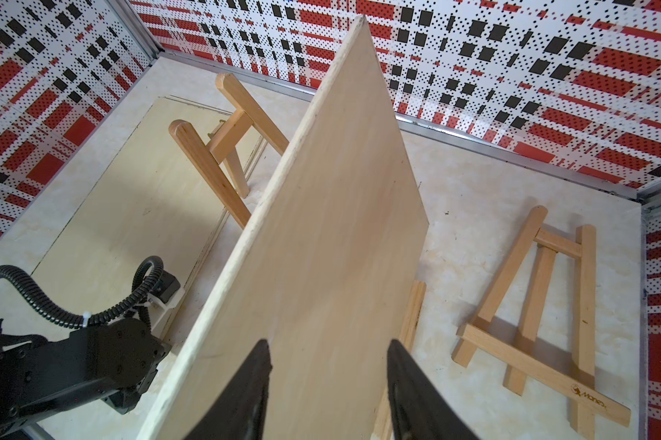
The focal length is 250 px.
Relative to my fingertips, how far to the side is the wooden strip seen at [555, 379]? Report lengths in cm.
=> right 29.3 cm
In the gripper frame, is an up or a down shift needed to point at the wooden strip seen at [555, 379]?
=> down
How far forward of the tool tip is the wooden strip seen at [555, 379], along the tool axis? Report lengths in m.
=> 0.134 m
